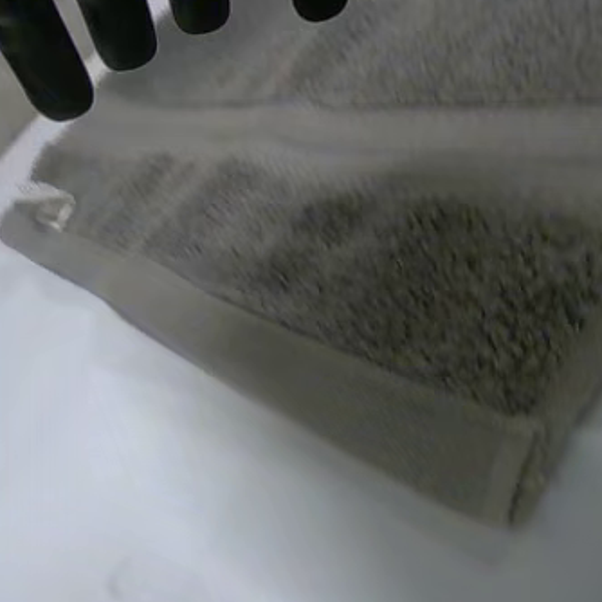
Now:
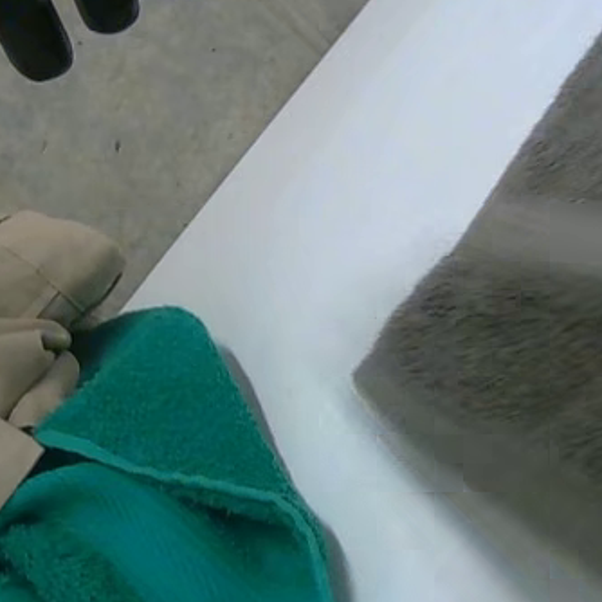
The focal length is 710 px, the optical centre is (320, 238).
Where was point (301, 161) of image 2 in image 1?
out of view
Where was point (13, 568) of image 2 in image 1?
out of view
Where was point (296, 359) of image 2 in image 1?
out of view
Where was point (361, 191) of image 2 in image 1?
out of view
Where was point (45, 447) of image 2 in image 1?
out of view
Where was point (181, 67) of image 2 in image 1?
out of view
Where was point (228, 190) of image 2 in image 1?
out of view
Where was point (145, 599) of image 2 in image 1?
out of view
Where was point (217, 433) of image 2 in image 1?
out of view
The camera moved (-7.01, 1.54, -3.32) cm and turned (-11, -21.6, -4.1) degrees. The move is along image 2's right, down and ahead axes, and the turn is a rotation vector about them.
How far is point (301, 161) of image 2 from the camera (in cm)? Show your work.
In image 1: out of view, so can't triangulate
Estimated depth ~ 55.6 cm
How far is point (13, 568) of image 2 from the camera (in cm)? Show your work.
In image 1: out of view, so can't triangulate
Estimated depth ~ 24.1 cm
